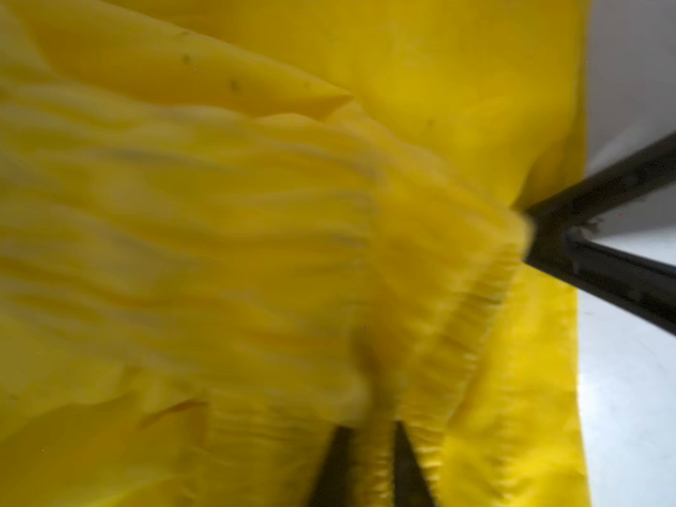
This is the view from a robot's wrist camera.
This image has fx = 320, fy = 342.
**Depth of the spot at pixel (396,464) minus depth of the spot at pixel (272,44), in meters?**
-0.028

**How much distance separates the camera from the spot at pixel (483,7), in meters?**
0.094

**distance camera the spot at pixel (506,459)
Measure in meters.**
0.100

